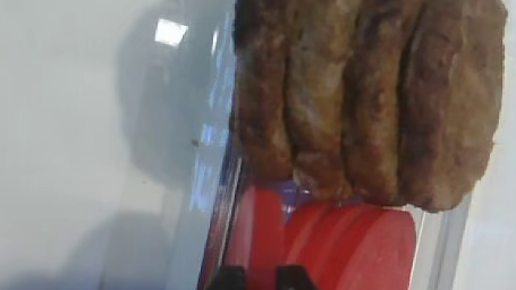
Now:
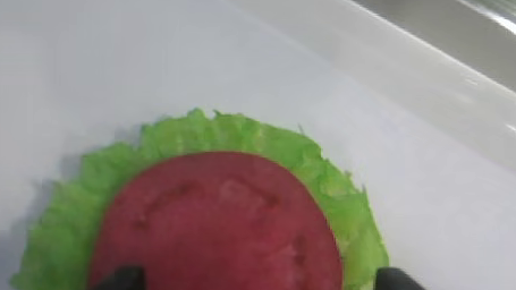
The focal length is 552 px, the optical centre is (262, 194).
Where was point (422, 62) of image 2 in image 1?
out of view
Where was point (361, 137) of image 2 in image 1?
out of view
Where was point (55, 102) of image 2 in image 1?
out of view
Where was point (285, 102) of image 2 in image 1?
out of view
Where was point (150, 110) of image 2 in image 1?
out of view
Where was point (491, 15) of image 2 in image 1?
out of view
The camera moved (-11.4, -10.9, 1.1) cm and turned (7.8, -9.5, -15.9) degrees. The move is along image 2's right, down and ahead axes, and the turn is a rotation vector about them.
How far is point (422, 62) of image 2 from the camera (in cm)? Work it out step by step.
Same point in image 1: out of view, so can't triangulate
Depth by eye ≈ 21.5 cm
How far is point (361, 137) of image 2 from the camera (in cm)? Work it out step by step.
Same point in image 1: out of view, so can't triangulate
Depth by eye ≈ 21.2 cm
